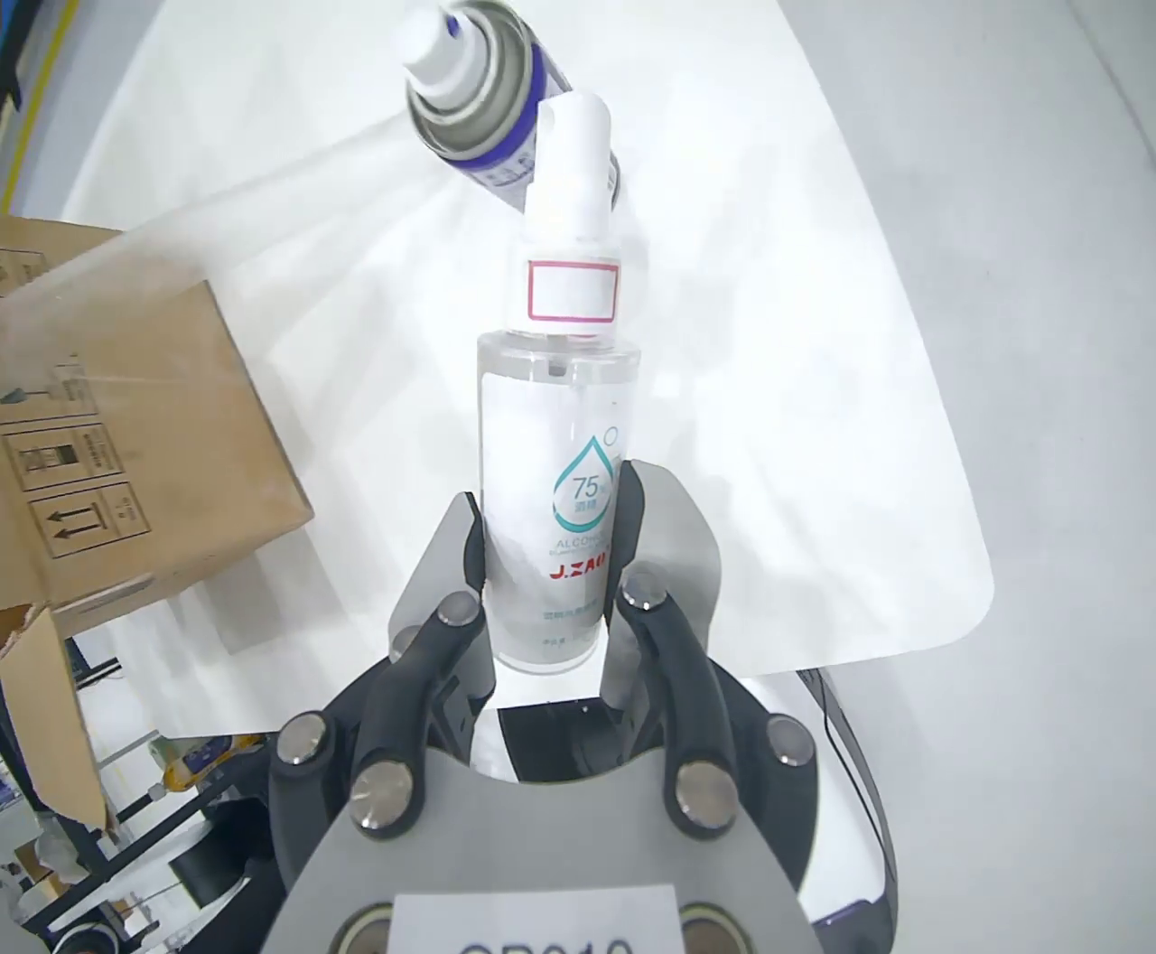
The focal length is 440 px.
Input: How wide do my fingers need to spread to hold the bottle @ <555, 378>? Tell me briefly.
Output: The bottle @ <555, 378> measures 3.4 centimeters across.
Input: Please report the distance between the lens and the bottle @ <555, 378>. Tell me briefly.
Output: The camera sees the bottle @ <555, 378> at a depth of 8.7 centimeters.
Input: Estimate how far from the lens the box @ <146, 468> is. Tell me briefly.
Output: Along the camera's viewing axis, the box @ <146, 468> is 25.9 centimeters out.
Input: How long does the bottle @ <555, 378> measure from end to end? Tell me briefly.
Output: Physically, the bottle @ <555, 378> is about 12.9 centimeters in length.
